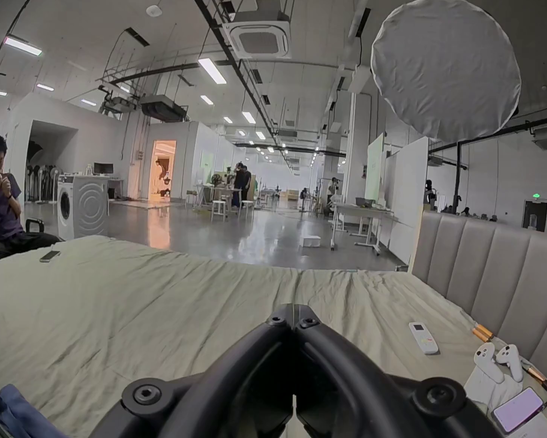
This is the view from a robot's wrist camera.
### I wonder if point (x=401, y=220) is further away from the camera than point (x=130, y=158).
No

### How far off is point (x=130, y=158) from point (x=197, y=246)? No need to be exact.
Approx. 5.5 meters

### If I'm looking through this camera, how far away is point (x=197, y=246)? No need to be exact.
Approx. 2.9 meters

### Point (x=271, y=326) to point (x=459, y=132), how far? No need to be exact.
Approx. 1.3 meters

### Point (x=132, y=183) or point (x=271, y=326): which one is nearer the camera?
Point (x=271, y=326)

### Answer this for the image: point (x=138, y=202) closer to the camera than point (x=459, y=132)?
No

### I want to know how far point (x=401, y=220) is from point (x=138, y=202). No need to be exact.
Approx. 7.1 meters

